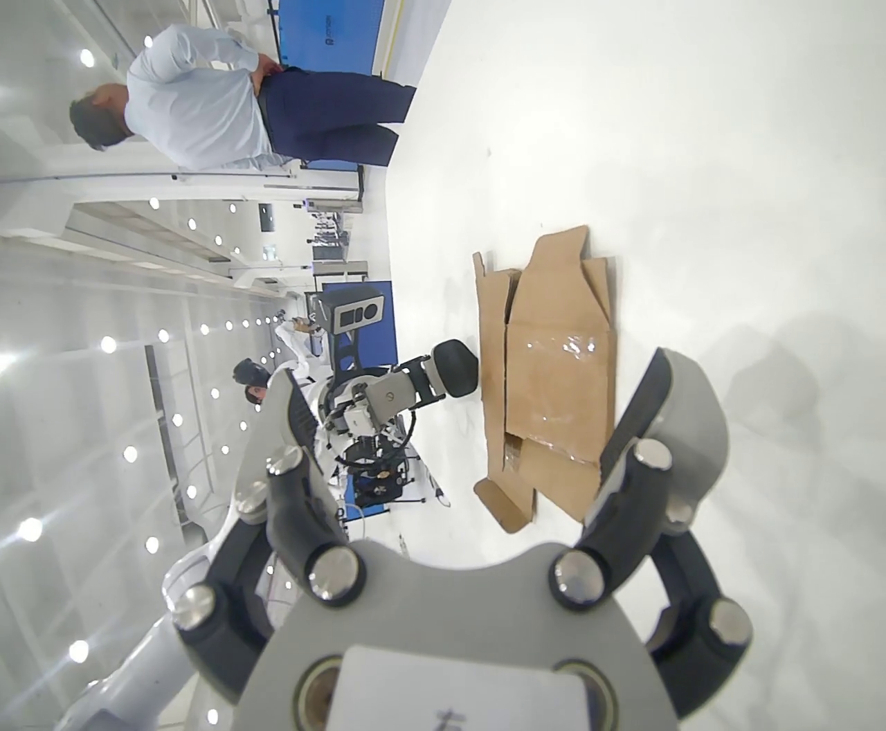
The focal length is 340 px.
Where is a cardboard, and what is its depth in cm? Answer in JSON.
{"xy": [545, 320], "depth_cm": 20.7}
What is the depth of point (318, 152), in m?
1.371
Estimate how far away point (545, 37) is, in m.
0.202
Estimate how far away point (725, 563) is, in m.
0.128
